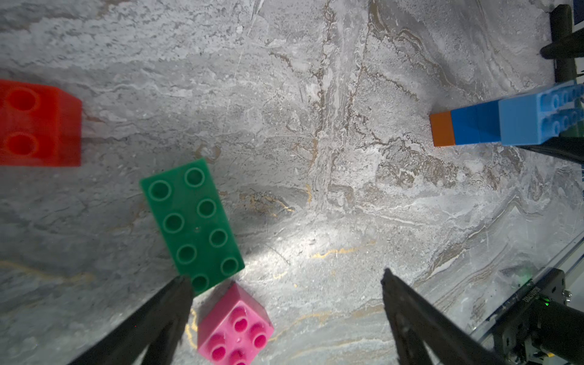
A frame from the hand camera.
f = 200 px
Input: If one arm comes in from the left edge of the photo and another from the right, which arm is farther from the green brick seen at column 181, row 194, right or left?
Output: Right
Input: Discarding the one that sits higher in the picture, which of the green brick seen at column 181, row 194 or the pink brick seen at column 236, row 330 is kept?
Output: The pink brick
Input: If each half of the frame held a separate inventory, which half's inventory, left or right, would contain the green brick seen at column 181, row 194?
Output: Left
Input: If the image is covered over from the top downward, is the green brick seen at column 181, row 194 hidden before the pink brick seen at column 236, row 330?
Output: Yes
